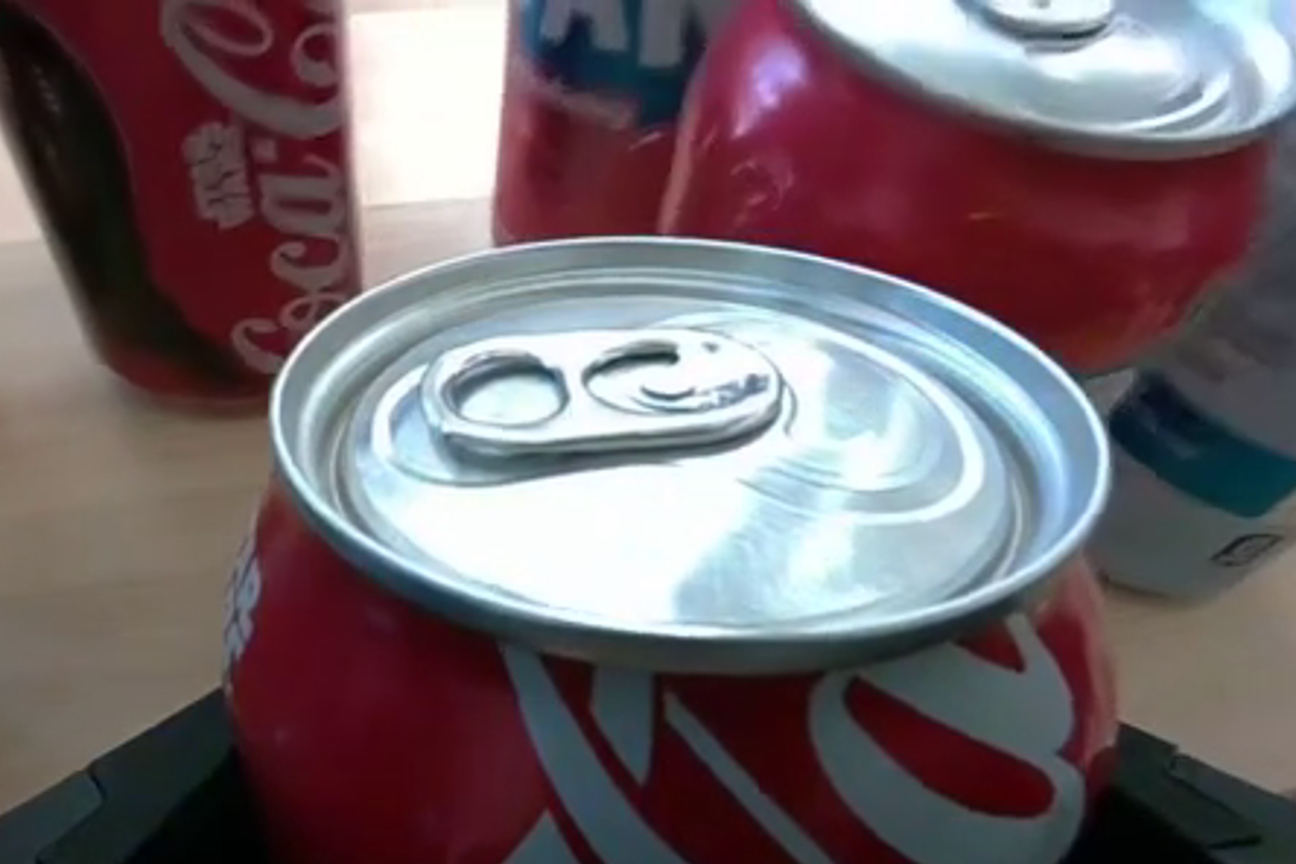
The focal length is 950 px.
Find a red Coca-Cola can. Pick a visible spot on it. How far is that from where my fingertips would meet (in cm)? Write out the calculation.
Where the fingertips would meet: at (596, 698), depth ≈ 11.0 cm
Red Coca-Cola can: at (666, 640), depth ≈ 5.9 cm
Forward = object depth − fingertip depth = 5.9 − 11.0 = -5.1 cm
Right of the fingertips ≈ 0.0 cm
Down from the fingertips ≈ -1.2 cm
Distance = √(forward² + right² + down²) = √((-5.1)² + 0.0² + (-1.2)²) = 5.2 cm
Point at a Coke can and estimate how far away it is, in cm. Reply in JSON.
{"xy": [999, 147], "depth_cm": 9.4}
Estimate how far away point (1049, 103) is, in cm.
9.3
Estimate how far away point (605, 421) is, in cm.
7.5
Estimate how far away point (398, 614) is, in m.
0.066
